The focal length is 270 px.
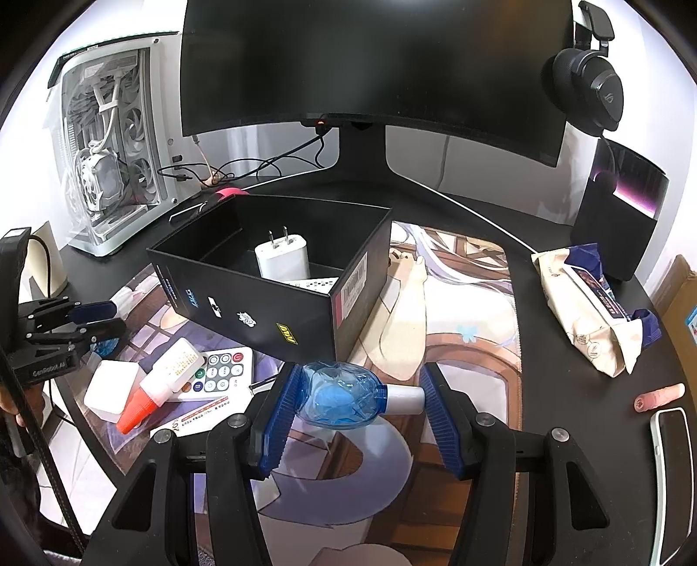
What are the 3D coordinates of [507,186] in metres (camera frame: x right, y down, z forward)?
(0.285, -0.226, 0.429)

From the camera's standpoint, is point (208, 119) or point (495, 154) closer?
point (208, 119)

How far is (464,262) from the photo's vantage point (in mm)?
277

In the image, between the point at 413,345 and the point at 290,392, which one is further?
the point at 413,345

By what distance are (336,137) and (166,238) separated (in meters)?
0.424

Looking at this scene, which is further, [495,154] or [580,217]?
[495,154]

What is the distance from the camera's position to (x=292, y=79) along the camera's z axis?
0.833ft

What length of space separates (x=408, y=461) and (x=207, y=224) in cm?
25.8

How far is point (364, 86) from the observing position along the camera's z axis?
243mm

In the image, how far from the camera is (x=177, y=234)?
189mm

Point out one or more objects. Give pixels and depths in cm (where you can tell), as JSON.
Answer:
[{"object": "pink stick", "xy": [658, 396]}, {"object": "white charger", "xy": [281, 257], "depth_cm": 20.2}, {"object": "black box", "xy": [262, 305], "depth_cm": 14.5}, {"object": "wipes pack", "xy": [588, 305], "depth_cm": 18.9}, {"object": "phone", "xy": [671, 457]}]

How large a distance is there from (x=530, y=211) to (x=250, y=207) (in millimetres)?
512

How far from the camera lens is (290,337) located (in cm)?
15.5

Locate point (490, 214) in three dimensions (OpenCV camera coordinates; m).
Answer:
(0.218, -0.148, 0.394)

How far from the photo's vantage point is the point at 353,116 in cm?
27.4

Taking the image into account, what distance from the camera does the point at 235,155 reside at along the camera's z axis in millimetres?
590

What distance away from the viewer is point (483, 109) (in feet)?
0.723

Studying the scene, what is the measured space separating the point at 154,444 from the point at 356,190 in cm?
45.9
